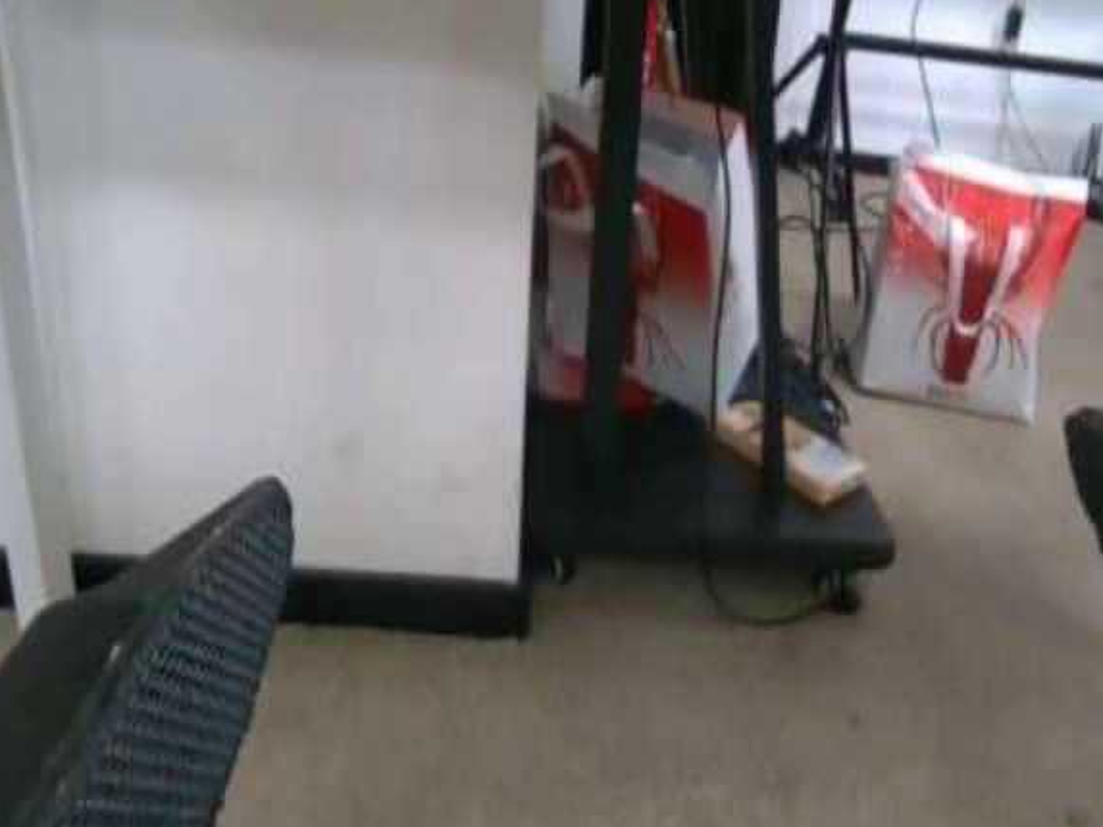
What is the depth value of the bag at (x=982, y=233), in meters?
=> Approximately 1.453 m
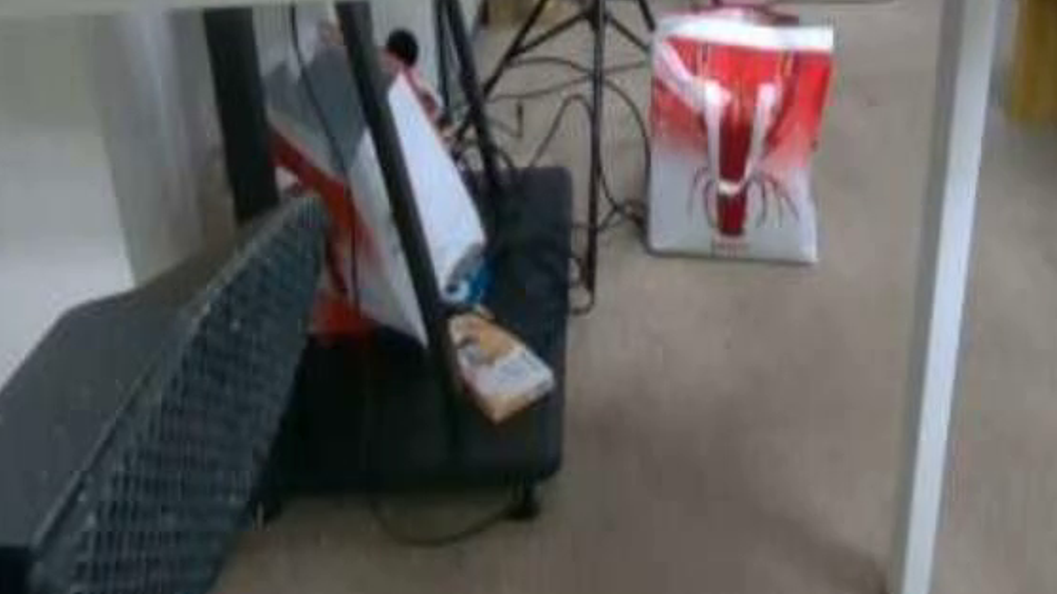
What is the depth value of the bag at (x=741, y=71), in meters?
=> Approximately 1.486 m
